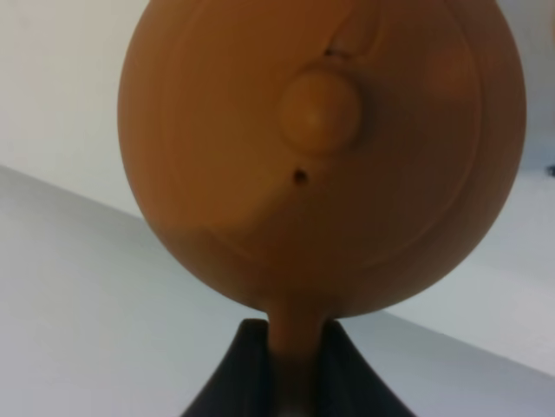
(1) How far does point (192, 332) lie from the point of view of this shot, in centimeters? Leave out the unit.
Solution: 42
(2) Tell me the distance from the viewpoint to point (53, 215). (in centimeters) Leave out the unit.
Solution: 45
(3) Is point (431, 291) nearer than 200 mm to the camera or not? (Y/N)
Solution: N.
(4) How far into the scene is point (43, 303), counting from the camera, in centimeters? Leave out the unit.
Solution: 42
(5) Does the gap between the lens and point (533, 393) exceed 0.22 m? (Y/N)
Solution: Y.
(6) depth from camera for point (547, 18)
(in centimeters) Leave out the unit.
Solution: 16
